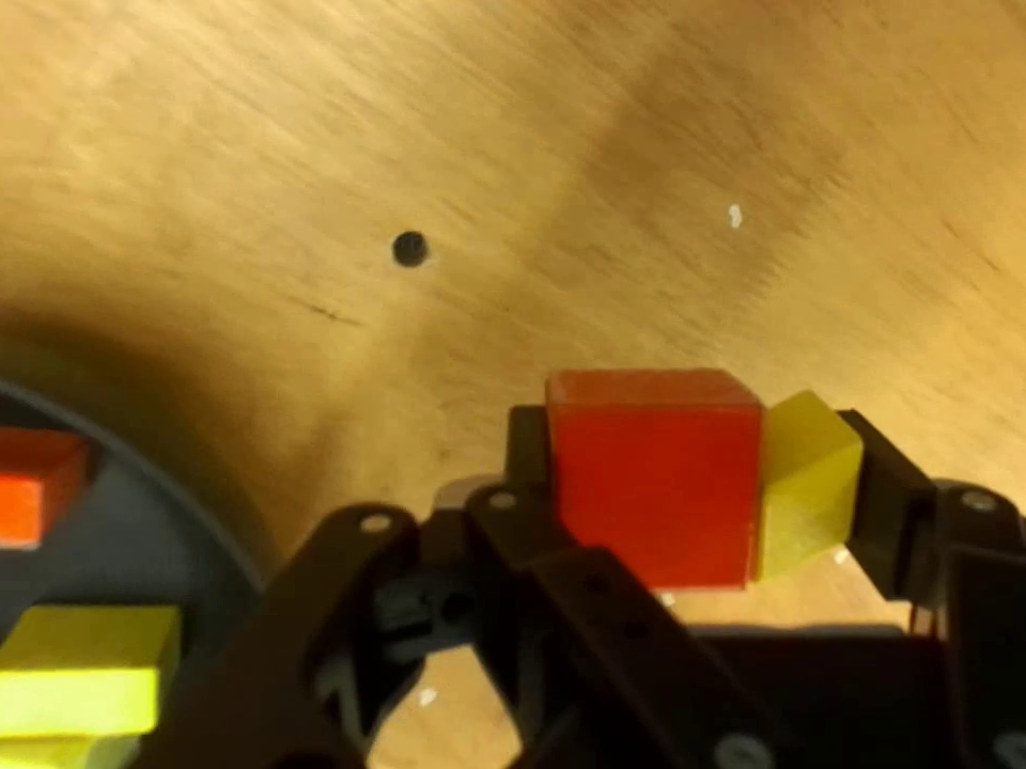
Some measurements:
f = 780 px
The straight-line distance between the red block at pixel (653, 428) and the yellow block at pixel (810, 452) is 3.2 cm.
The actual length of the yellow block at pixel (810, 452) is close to 3.3 cm.
